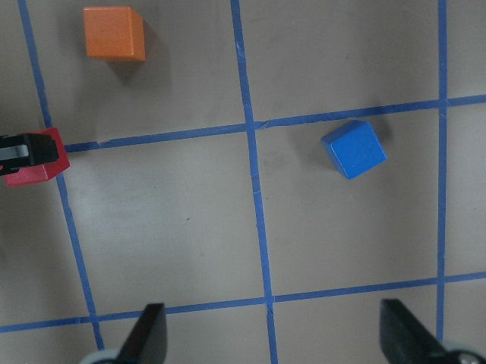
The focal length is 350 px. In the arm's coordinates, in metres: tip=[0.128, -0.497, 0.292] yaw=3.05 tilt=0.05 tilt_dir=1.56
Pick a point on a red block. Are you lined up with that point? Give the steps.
Red block: pixel (44, 172)
Going straight down, the gripper lands at: (253, 190)
Gap right in the picture ≈ -0.217 m
Gap up in the picture ≈ 0.040 m
Picture right, in the arm's axes = (cos(yaw), sin(yaw)) = (cos(3.05), sin(3.05)) = (-0.996, 0.091)
Picture up, in the arm's axes = (-sin(yaw), cos(yaw)) = (-0.091, -0.996)
Move = gap right * picture right + gap up * picture up = -0.217 * (-0.996, 0.091) + 0.040 * (-0.091, -0.996) = (0.212, -0.060) m
Goal = tip + move = (0.128, -0.497) + (0.212, -0.060) = (0.340, -0.557) m
Length of the move = sqrt(0.212^2 + (-0.060)^2) = 0.220 m
Lined up (within 0.02 m)? 0.220 >= 0.02, so no
